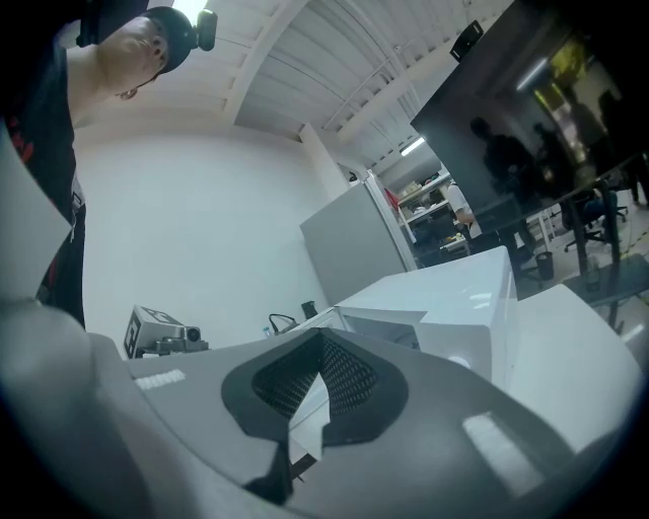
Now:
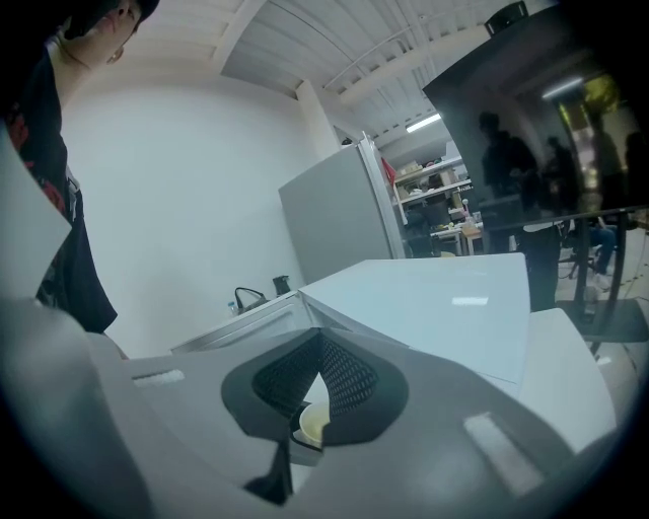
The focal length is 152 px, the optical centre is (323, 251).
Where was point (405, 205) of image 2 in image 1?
[411, 224]
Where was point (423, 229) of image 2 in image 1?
[432, 244]
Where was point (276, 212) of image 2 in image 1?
[298, 245]
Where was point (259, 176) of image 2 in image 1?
[280, 215]
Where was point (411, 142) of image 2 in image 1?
[407, 164]
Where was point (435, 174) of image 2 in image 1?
[435, 190]
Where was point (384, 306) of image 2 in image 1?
[407, 300]
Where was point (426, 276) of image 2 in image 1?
[433, 278]
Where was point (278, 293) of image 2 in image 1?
[307, 317]
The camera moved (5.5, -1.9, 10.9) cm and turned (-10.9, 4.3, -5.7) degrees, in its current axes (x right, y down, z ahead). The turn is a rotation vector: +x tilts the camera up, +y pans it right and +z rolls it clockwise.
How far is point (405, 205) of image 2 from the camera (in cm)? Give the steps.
In image 1: (411, 224)
Lens distortion: too large to triangulate
Depth by eye ≈ 294.6 cm
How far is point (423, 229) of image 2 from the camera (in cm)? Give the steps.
In image 1: (432, 244)
Lens distortion: too large to triangulate
Depth by eye ≈ 210.7 cm
